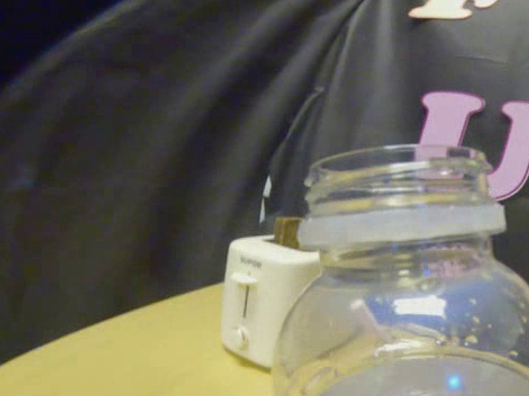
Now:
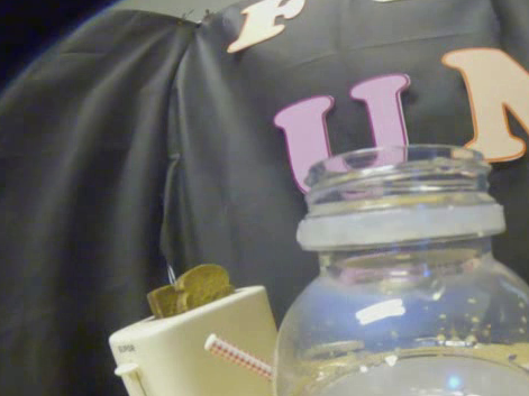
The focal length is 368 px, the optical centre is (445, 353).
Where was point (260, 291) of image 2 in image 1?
hidden
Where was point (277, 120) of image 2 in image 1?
[426, 99]
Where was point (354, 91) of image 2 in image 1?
[506, 106]
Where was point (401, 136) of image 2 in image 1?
[526, 164]
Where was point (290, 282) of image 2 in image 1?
hidden
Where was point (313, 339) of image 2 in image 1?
moved
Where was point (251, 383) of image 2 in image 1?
hidden
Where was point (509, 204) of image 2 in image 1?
out of view
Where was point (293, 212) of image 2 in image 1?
hidden
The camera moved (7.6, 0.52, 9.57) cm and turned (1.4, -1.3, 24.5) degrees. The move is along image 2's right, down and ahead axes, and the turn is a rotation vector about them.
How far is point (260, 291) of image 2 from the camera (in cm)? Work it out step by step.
In image 1: hidden, so can't triangulate
Estimated depth: about 43.0 cm
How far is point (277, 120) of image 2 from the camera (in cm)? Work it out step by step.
In image 1: (426, 99)
Lens distortion: too large to triangulate
Estimated depth: about 58.5 cm
